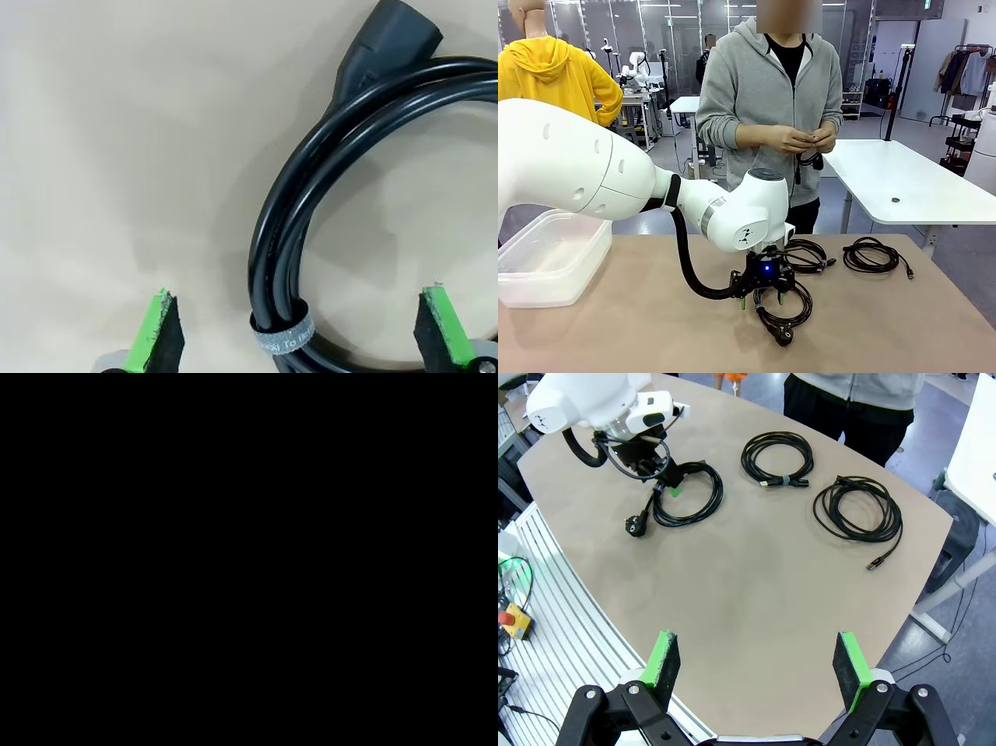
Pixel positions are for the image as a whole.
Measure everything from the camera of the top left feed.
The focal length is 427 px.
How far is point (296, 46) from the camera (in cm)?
13.2
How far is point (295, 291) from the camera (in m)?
0.149
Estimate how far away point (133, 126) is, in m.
0.138
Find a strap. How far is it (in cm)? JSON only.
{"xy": [282, 337], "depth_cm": 14.3}
